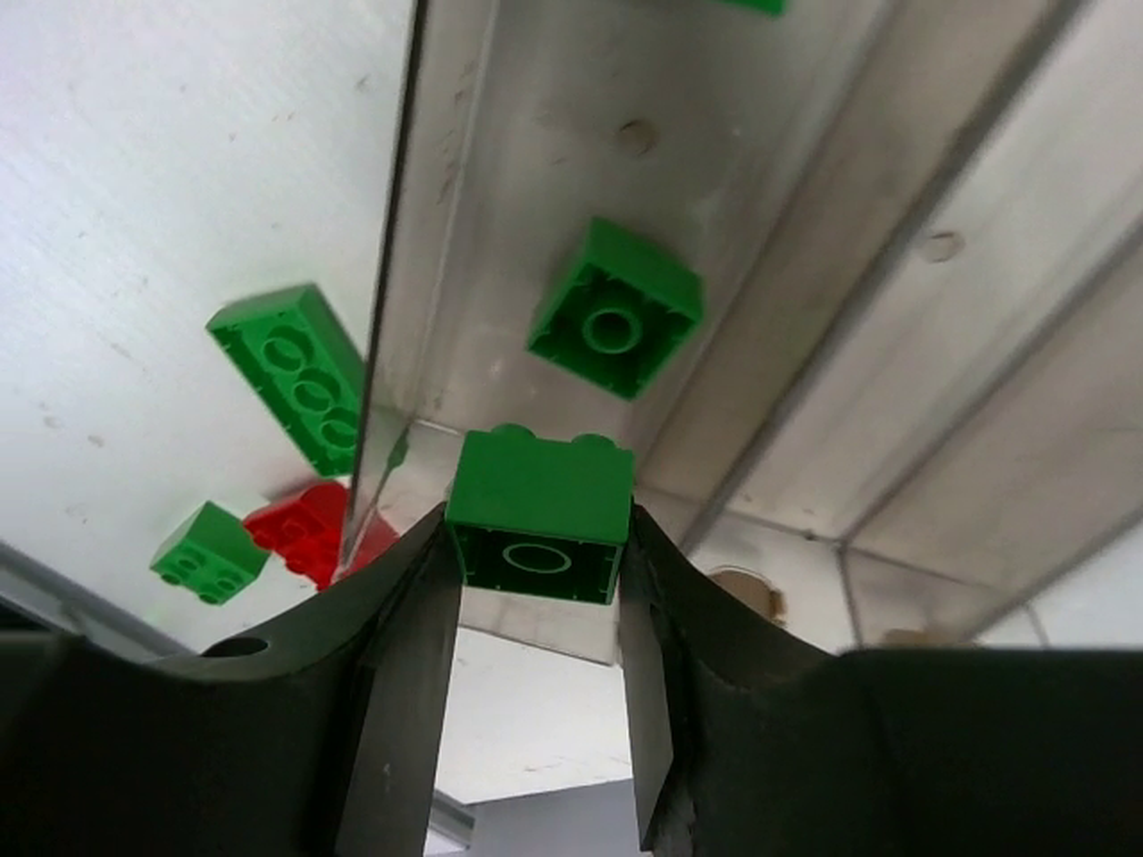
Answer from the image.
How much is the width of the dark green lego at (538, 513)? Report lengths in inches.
1.3

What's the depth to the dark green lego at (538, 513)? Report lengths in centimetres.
12.9

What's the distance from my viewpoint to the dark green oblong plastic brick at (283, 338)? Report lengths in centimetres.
19.9

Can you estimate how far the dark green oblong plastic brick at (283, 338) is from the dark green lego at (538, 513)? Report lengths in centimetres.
11.1

